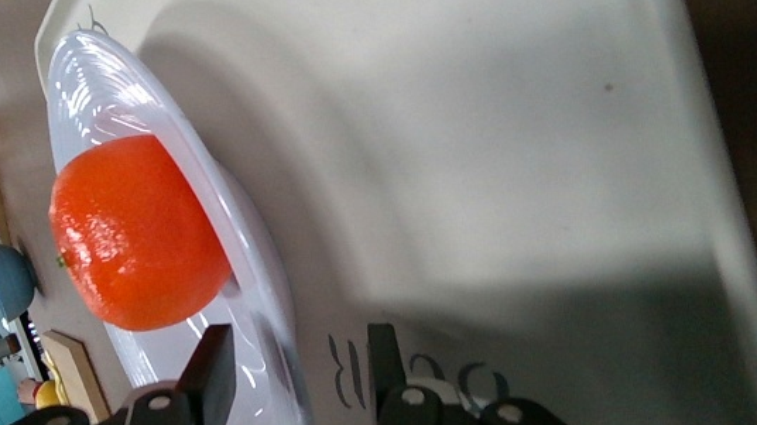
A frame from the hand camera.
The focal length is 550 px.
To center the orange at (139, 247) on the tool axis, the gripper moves five centimetres to the left and three centimetres up.
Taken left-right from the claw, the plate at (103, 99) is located eight centimetres to the left.
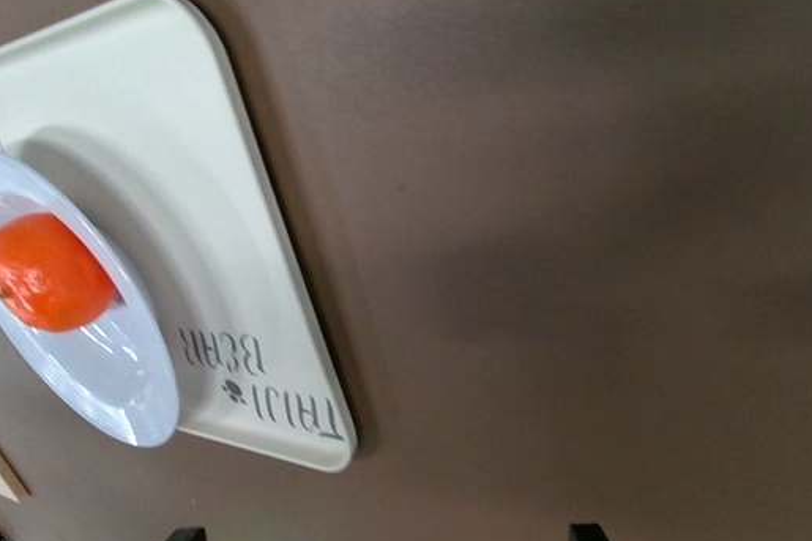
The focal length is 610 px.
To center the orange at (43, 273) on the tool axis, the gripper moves twenty-one centimetres to the left and six centimetres up.
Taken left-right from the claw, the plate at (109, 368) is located twenty-three centimetres to the left.
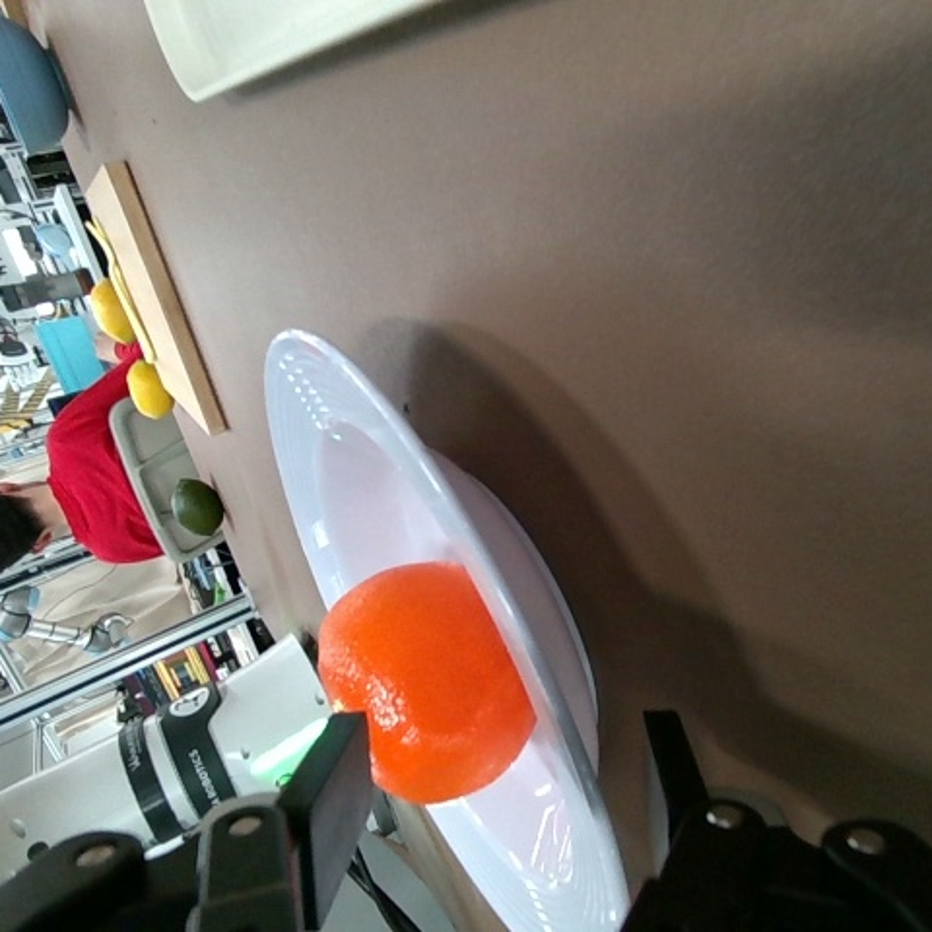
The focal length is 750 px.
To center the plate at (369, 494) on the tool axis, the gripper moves six centimetres to the left and four centimetres up.
